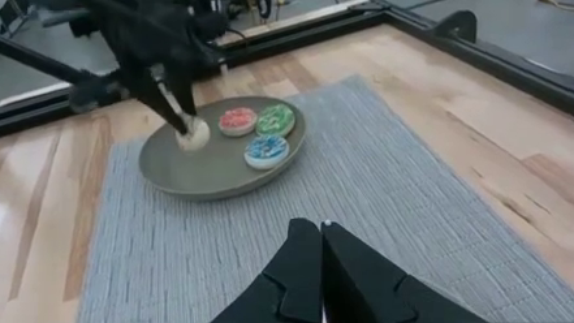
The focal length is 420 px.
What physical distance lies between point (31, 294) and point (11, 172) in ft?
0.842

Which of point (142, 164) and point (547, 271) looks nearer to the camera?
point (547, 271)

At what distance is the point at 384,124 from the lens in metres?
0.501

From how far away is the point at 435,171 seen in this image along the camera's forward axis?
418mm

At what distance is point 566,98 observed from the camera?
455mm

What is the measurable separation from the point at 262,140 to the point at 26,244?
0.270 m

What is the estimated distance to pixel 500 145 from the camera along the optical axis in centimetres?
43.3

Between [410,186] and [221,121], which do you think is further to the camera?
[221,121]

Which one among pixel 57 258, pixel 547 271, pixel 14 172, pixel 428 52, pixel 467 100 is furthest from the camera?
pixel 428 52

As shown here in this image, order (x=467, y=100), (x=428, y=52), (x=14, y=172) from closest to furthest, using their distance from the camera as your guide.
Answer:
1. (x=467, y=100)
2. (x=14, y=172)
3. (x=428, y=52)

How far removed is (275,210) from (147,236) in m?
0.127

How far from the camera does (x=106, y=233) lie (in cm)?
42.2

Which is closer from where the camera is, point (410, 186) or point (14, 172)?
point (410, 186)

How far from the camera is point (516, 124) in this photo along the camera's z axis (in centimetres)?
45.8

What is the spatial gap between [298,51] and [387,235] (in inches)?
17.68

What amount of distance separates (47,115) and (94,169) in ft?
0.705

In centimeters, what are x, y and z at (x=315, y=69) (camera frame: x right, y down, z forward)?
(4.4, -14.2, 65.6)

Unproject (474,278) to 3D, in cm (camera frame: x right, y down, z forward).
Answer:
(13.8, 8.6, 31.2)

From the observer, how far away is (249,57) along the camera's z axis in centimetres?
72.6

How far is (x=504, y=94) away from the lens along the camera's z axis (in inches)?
20.08

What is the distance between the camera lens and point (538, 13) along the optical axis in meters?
2.942

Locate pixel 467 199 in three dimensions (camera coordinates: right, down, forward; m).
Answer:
(0.161, 0.034, 0.378)

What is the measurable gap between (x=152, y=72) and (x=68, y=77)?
0.272 metres
